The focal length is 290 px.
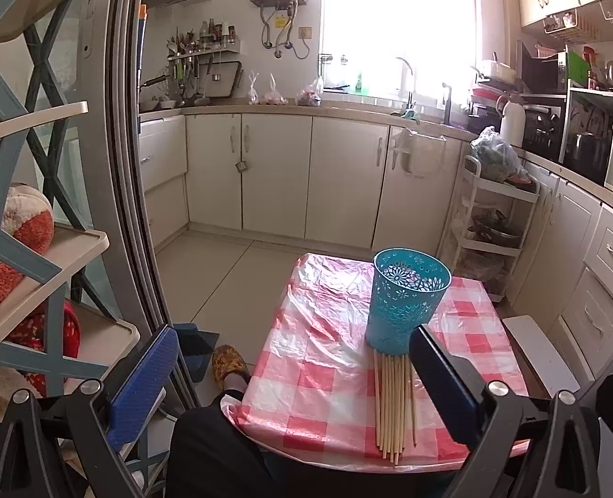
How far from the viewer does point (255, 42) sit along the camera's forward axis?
1.534 meters

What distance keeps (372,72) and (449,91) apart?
1.697 ft

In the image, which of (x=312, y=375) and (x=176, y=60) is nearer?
(x=312, y=375)

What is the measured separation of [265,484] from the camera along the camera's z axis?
0.865 feet

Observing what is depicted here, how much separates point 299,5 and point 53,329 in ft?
6.745

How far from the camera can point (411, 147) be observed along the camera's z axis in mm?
1118

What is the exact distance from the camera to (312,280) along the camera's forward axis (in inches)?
25.62

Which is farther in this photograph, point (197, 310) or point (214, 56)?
point (214, 56)

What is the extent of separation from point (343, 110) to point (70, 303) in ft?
4.191

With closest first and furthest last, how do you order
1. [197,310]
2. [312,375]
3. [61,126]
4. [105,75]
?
[61,126] < [105,75] < [312,375] < [197,310]

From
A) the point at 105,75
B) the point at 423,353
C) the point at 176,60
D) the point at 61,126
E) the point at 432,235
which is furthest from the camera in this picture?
the point at 176,60

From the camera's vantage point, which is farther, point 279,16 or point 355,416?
point 279,16

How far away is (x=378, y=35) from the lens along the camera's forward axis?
1447mm

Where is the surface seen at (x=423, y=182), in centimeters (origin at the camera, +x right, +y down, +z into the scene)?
(56.9, -32.3, 128.6)

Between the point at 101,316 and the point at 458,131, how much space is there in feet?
4.811

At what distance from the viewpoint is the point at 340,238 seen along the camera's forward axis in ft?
5.048

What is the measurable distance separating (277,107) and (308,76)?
22.42 inches

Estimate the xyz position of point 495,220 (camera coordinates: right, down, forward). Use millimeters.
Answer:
(902, -131, 1144)

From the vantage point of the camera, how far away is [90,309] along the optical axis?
1.244ft

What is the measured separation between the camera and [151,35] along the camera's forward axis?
1.404 metres

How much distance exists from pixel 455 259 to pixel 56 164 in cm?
139.5

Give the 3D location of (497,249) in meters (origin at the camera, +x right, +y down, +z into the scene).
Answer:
(0.873, 0.004, 1.097)

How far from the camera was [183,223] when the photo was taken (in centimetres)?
163.7
